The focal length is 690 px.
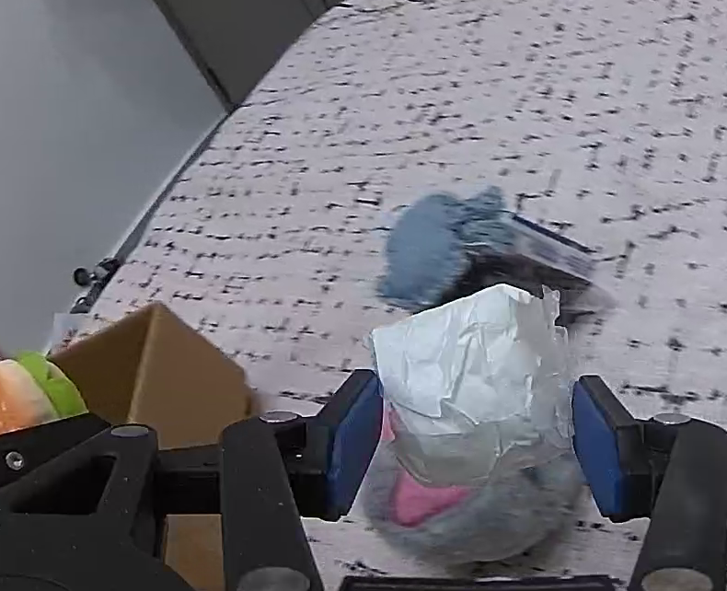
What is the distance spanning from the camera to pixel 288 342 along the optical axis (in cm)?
44.6

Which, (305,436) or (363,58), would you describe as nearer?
(305,436)

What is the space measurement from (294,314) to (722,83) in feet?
1.05

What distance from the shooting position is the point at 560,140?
435 mm

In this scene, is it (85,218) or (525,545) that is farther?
(85,218)

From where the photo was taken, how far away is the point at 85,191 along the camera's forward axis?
156.5cm

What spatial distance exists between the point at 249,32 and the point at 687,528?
173.9 cm

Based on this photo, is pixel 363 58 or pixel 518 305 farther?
pixel 363 58

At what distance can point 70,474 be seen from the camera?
8.6cm

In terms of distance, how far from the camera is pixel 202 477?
94 mm

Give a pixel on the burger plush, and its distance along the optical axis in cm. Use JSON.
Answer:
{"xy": [17, 398], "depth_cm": 18.5}

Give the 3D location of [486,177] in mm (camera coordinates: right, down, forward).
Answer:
(80, -78, 444)

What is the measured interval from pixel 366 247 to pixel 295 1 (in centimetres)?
122.0

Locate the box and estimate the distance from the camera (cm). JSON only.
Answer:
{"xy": [152, 372], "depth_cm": 34.4}

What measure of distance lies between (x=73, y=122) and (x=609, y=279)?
1.51 meters

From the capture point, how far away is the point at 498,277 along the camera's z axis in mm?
298

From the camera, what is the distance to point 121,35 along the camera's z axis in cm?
160.0

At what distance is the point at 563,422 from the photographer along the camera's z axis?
0.13 meters

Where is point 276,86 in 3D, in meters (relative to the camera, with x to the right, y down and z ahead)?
(-0.102, -0.230, 0.744)
